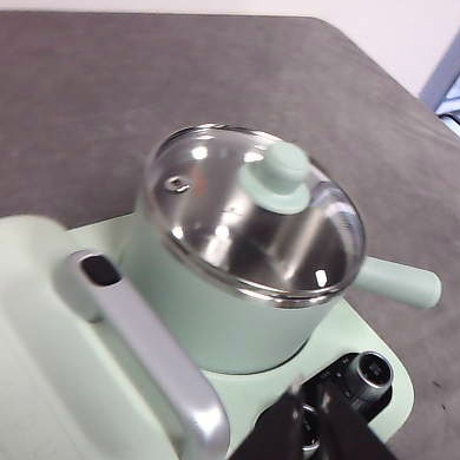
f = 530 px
[request] If sunlight bounced off a mirror at the long side handle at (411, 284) and landed on the lid, which way in the frame would the reflected light travel, left or right?
[reply] left
[request] If a cursor that belongs on the long side handle sat on the lid instead, which way would it be off, left or right?
[reply] left
